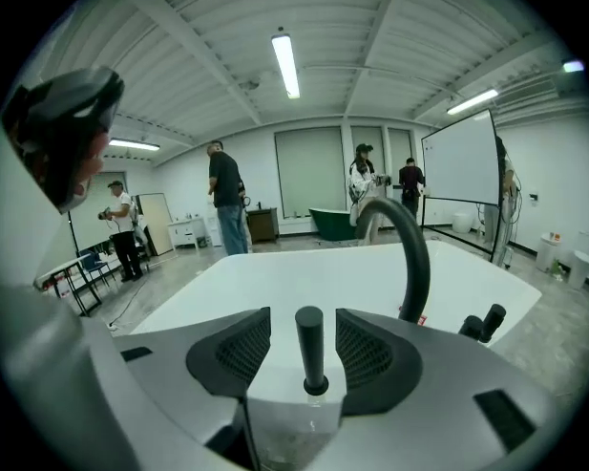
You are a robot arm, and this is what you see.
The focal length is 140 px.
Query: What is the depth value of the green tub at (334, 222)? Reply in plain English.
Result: The z-distance from the camera to the green tub at (334, 222) is 3.47 m.
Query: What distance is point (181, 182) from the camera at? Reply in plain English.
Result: Point (181, 182) lies at roughly 4.29 m from the camera.
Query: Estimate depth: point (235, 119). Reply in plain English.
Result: From the lens, point (235, 119) is about 3.38 m away.
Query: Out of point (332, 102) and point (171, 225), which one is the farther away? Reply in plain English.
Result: When point (332, 102) and point (171, 225) are compared by camera distance, the farther is point (171, 225).
